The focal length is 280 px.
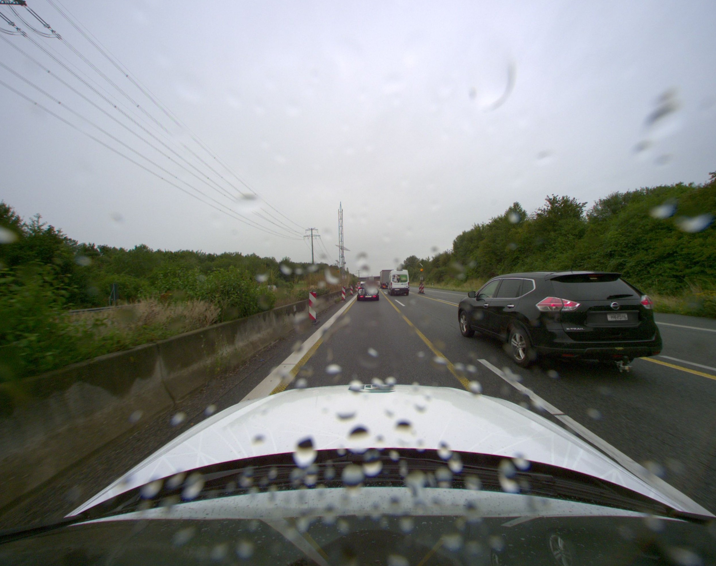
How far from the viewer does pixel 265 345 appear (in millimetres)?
6492

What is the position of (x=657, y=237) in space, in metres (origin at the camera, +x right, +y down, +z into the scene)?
(18.56, -2.75, 16.44)

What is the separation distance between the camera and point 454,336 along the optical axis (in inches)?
298

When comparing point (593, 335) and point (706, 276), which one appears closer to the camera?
point (593, 335)

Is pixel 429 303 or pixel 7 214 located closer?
pixel 429 303

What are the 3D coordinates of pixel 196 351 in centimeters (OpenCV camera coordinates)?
(-243, 101, 430)

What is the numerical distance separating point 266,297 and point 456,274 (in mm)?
53839

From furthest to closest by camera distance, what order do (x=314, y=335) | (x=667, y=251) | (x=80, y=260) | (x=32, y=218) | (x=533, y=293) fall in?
(x=32, y=218) → (x=80, y=260) → (x=667, y=251) → (x=314, y=335) → (x=533, y=293)

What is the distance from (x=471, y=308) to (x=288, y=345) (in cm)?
466

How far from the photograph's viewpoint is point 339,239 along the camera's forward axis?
38.3m

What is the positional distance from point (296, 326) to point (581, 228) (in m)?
28.9

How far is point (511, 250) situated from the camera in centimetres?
3486

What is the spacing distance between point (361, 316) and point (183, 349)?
8.66 metres

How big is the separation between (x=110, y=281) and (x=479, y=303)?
34.7 meters

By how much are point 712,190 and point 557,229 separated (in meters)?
13.7

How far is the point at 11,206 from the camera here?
80.9ft

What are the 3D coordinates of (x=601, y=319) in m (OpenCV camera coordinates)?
(3.25, 0.48, 3.59)

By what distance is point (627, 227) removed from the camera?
18.9m

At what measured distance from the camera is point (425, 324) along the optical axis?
380 inches

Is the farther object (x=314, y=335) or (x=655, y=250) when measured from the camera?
(x=655, y=250)

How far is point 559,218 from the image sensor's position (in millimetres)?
29751

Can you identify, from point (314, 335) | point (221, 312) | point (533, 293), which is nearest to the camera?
point (533, 293)

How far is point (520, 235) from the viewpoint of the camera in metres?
33.6
